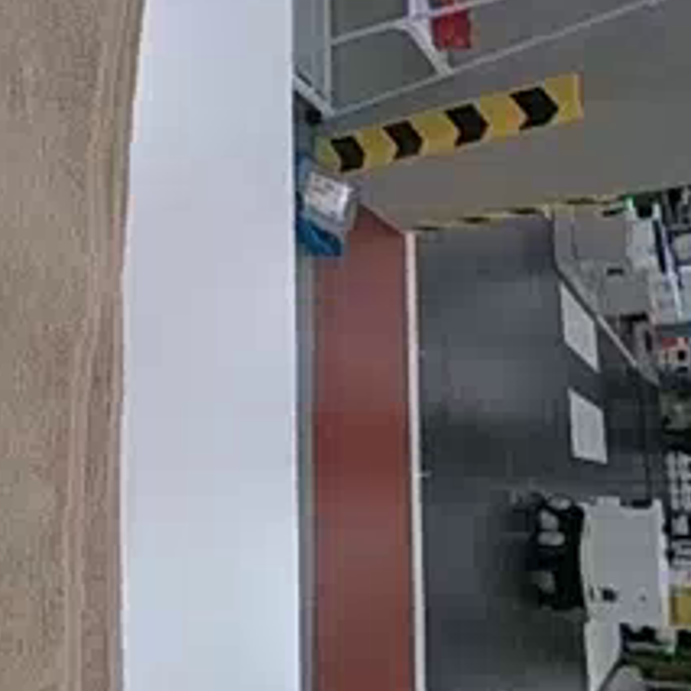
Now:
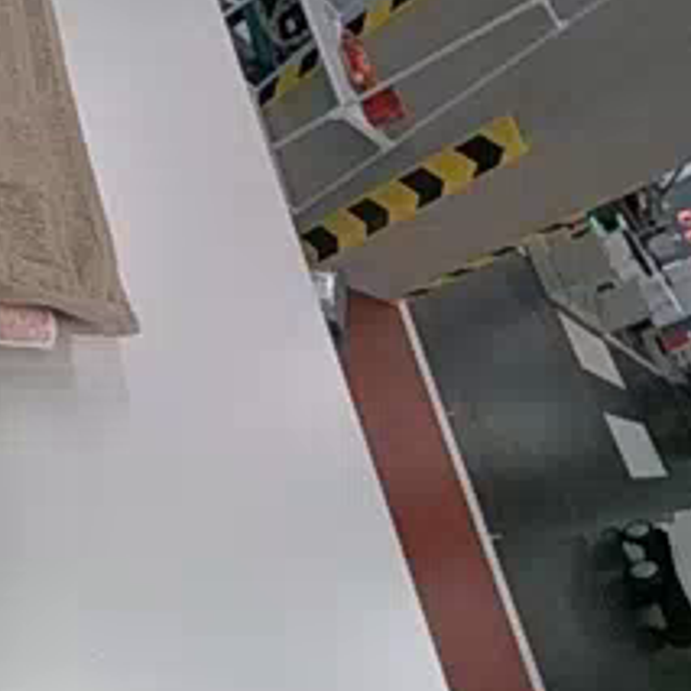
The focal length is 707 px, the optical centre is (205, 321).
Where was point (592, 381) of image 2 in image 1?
[569, 356]
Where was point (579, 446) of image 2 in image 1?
[534, 413]
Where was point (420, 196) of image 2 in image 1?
[460, 133]
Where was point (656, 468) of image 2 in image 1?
[599, 453]
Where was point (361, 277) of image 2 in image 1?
[377, 198]
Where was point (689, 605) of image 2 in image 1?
[579, 578]
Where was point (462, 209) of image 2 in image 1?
[497, 158]
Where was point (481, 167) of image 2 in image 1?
[530, 121]
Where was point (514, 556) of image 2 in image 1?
[436, 496]
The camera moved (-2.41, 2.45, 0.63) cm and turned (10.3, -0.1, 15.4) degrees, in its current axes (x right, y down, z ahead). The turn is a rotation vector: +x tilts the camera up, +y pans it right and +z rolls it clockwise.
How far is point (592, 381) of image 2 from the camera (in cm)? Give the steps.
Match in image 1: (569, 356)
Lens distortion: small
With the camera's turn undone = (569, 356) rotated by (-10.3, 0.1, -15.4) degrees = (588, 384)
Disparity in x = 588 − 592 = -4 px, too small to triangulate
Depth by eye ≈ 600.3 cm
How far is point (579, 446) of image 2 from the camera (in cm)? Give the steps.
Match in image 1: (534, 413)
Lens distortion: small
With the camera's turn undone = (534, 413) rotated by (-10.3, 0.1, -15.4) degrees = (575, 450)
Disparity in x = 575 − 579 = -4 px, too small to triangulate
Depth by eye ≈ 467.0 cm
